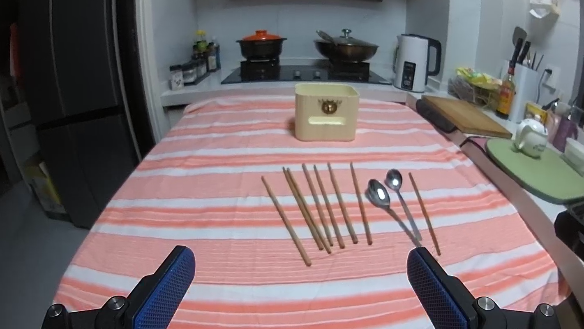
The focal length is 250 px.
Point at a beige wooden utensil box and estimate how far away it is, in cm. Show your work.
Location: (325, 108)
Edge pixels: (295, 112), (357, 112)
Apparent size = 357 − 295 = 62 px
True size ≈ 15.7 cm
Distance from the camera = focal length × true size / apparent size = 250 × 15.7 / 62 = 63.3 cm
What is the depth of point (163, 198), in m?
0.448
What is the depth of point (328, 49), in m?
1.055
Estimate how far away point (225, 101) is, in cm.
89.2
